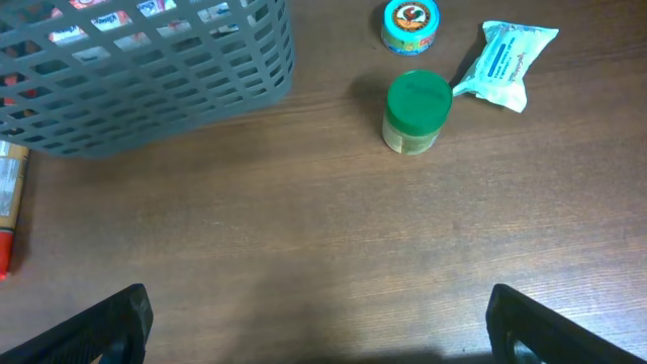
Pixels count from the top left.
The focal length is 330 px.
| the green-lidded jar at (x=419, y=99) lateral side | Right |
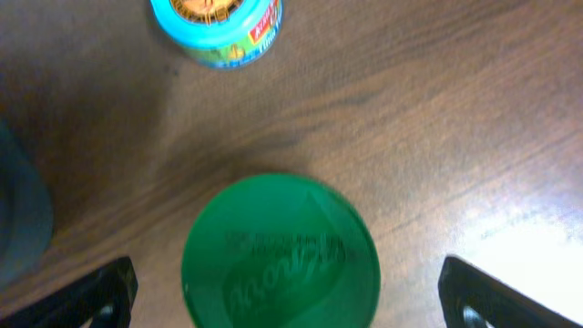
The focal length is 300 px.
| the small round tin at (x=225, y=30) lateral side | Left |
